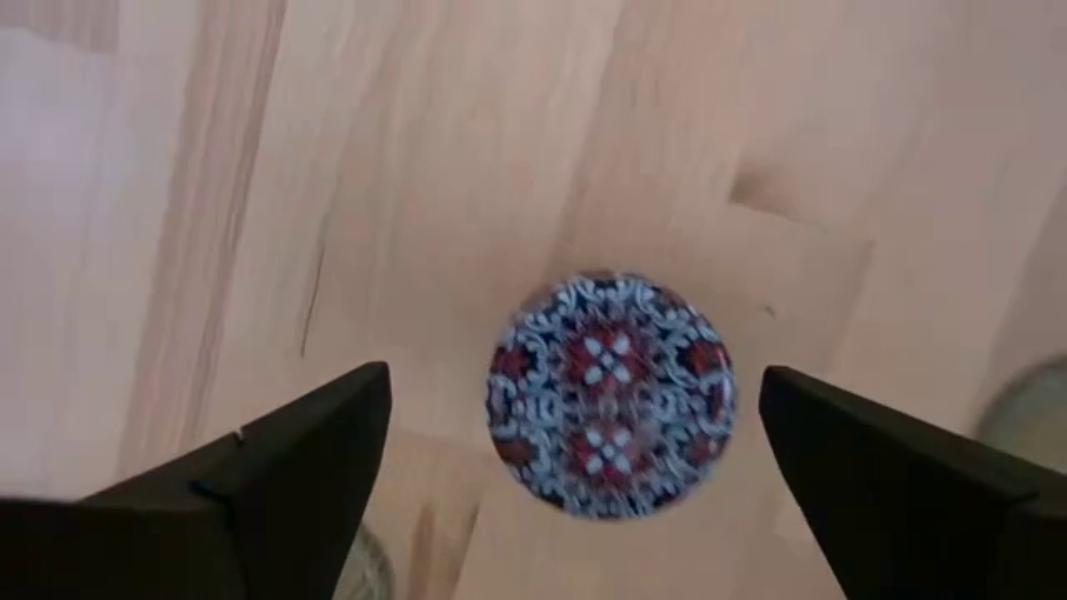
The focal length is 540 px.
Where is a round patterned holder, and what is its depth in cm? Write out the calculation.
Location: (612, 392)
Edge pixels: (487, 396), (734, 396)
Size in pixels = 734 − 487 = 247 px
True size ≈ 5.8 cm
Distance from the camera = focal length × true size ÷ size in pixels = 540 × 5.8 ÷ 247 = 12.7 cm
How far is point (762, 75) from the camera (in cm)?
15.5
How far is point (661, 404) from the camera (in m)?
0.126
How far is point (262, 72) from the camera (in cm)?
15.6
